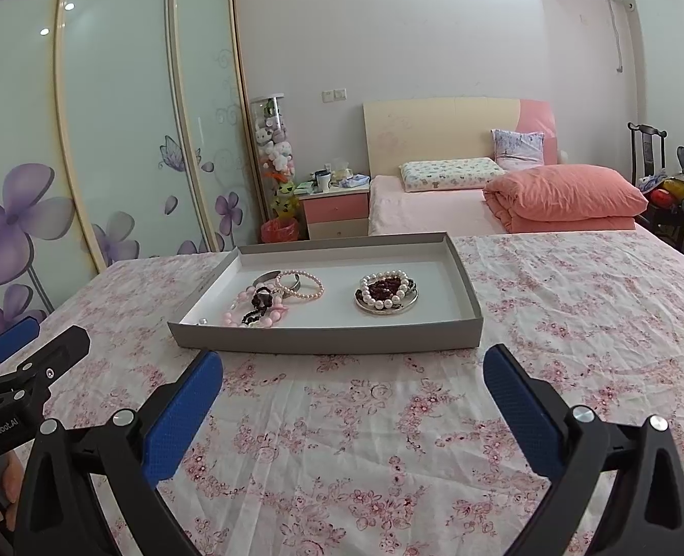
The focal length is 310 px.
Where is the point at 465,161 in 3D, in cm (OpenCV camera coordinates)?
(84.5, -79.1, 194.4)

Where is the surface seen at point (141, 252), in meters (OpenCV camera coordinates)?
(-0.878, -0.099, 1.177)

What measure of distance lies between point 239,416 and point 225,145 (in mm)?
2026

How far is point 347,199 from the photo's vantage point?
2.041 metres

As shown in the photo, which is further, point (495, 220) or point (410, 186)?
point (410, 186)

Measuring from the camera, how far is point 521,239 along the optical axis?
0.457 meters

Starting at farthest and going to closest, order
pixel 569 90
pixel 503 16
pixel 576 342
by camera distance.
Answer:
pixel 569 90 > pixel 503 16 > pixel 576 342

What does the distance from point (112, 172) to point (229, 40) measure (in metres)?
1.564

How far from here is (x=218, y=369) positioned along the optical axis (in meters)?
0.107

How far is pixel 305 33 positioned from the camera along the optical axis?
5.928ft

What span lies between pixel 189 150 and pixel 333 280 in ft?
4.890

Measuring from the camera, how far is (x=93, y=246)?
849 millimetres

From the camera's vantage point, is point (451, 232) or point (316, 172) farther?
point (316, 172)

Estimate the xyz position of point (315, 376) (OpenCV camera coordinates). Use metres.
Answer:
(-0.025, 0.090, 0.277)

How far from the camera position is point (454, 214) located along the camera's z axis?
56.52 inches

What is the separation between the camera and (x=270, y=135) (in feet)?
6.658

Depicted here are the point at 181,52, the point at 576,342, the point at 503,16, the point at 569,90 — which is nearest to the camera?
the point at 576,342

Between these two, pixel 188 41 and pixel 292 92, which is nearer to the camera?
pixel 188 41

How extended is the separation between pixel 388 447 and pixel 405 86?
2339 millimetres

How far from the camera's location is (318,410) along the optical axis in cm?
24.2

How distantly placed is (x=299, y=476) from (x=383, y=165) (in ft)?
7.297

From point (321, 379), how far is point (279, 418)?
54 millimetres

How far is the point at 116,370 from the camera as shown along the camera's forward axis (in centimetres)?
29.6
